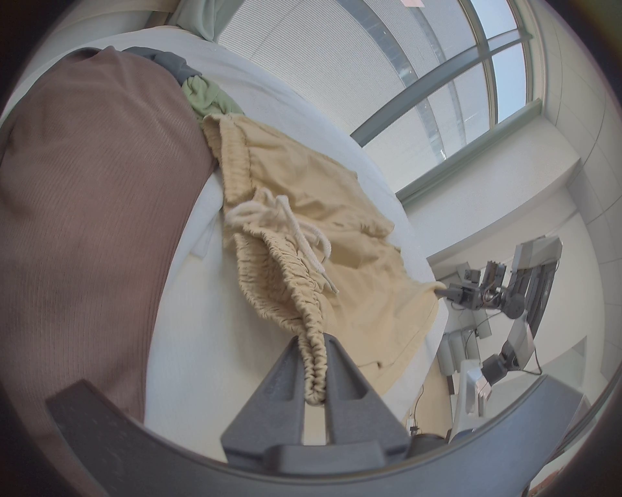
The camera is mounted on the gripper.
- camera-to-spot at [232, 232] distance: 0.128 metres
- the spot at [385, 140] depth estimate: 1.273 metres
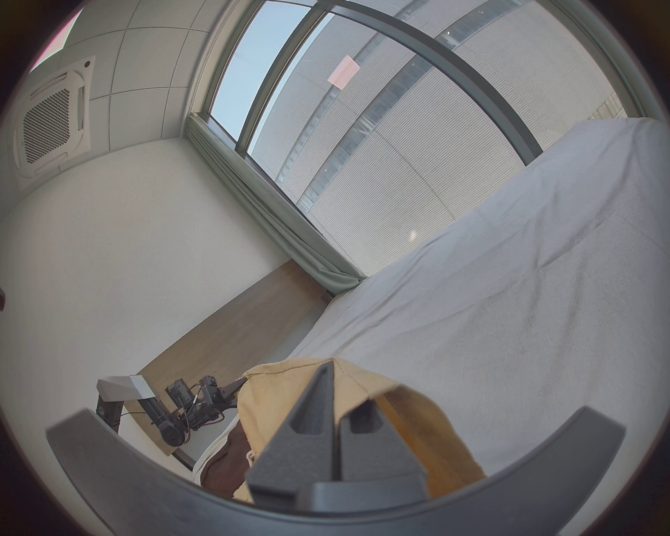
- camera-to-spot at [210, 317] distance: 0.907 metres
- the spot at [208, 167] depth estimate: 1.444 metres
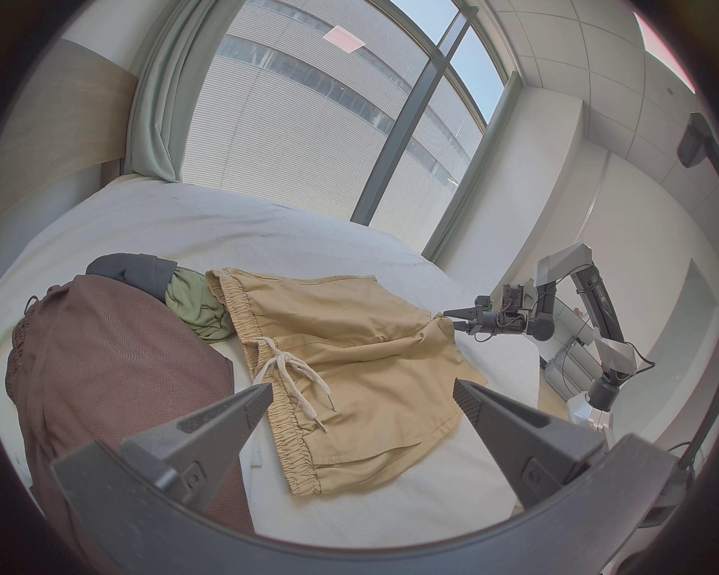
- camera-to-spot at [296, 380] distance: 0.216 metres
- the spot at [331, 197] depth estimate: 1.336 metres
